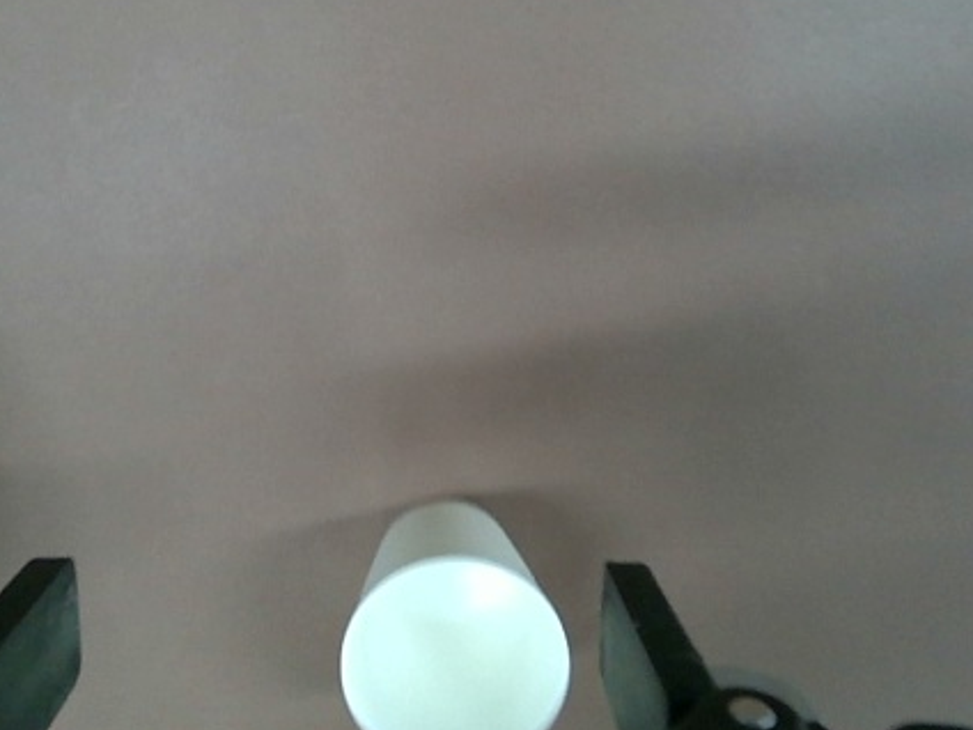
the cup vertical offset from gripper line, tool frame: Down by 8 centimeters
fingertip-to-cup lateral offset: Right by 3 centimeters
